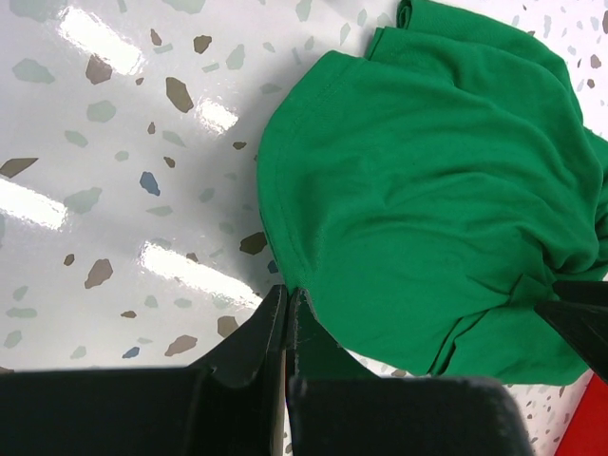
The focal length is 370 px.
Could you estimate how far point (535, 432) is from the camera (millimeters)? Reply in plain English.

In this image, the depth of point (535, 432) is roughly 511 mm.

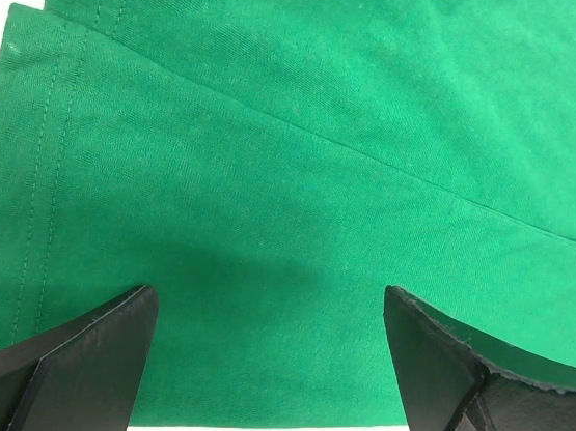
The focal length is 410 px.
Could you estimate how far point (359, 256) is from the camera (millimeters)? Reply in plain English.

In this image, the depth of point (359, 256) is roughly 187 mm.

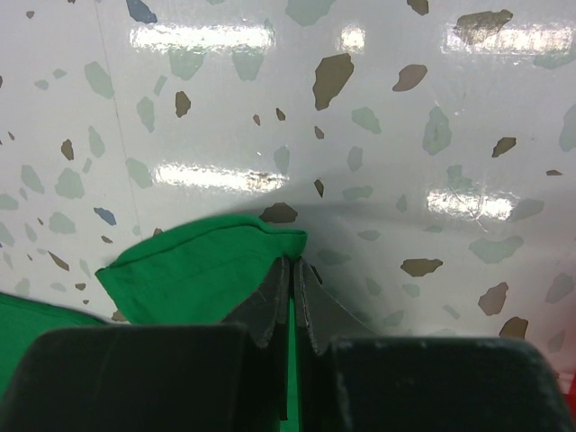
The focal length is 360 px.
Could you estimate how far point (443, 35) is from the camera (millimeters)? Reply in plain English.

In this image, the depth of point (443, 35) is roughly 134 mm.

